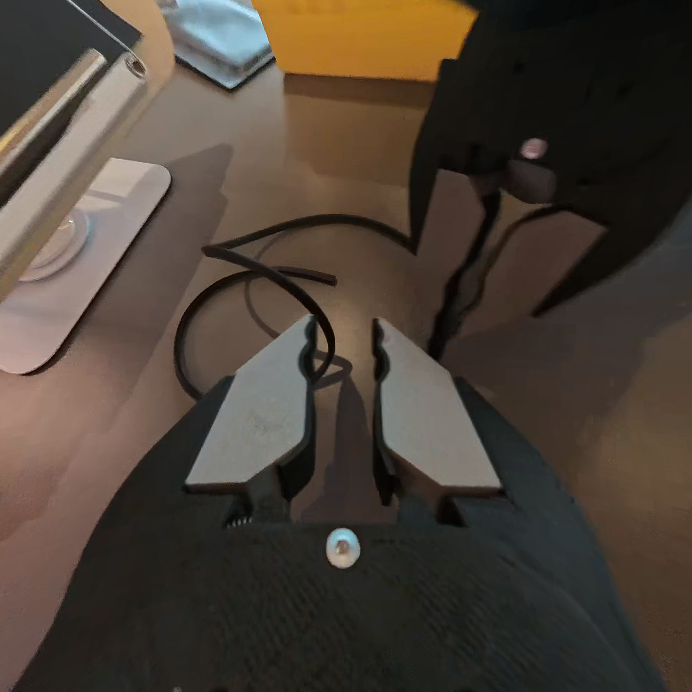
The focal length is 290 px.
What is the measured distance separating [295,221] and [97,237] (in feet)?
0.631

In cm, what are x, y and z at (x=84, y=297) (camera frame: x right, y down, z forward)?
(-22.2, -4.1, 24.7)

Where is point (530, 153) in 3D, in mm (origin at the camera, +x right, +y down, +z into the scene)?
(63, -65, 98)

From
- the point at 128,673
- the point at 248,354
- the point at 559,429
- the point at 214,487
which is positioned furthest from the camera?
the point at 248,354

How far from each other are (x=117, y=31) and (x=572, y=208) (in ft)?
0.988

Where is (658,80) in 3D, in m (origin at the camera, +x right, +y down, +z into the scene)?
(0.081, -0.069, 0.075)

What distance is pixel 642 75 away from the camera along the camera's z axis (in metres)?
0.076

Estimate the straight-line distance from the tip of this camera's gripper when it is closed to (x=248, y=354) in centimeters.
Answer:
9.1

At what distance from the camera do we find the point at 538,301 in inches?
4.74

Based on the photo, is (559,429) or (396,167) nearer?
(559,429)

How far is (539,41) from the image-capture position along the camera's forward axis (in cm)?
8.5

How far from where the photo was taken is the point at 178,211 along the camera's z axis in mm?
271

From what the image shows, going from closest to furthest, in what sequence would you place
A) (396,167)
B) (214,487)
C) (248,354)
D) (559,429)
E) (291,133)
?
(214,487), (559,429), (248,354), (396,167), (291,133)

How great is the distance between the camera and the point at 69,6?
0.180 metres

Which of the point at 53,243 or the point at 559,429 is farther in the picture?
the point at 53,243

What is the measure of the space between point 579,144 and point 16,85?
282 millimetres

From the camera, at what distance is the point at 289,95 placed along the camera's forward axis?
307 mm

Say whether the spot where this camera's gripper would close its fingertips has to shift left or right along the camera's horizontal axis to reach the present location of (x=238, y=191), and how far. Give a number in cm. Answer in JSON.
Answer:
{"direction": "left", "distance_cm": 9.9}

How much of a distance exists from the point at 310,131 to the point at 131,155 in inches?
7.83

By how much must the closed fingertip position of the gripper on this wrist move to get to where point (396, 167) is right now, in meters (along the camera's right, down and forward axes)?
(0.043, -0.138, 0.096)

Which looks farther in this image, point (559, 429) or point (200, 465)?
point (559, 429)

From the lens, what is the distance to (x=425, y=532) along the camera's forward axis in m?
0.052

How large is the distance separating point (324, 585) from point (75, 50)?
30.9 cm

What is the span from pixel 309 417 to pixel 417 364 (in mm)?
42

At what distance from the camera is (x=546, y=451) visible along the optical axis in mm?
159

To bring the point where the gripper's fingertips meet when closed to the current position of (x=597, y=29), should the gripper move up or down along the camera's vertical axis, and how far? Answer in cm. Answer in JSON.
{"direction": "up", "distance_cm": 7.0}

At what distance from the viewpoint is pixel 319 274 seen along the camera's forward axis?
0.218 metres
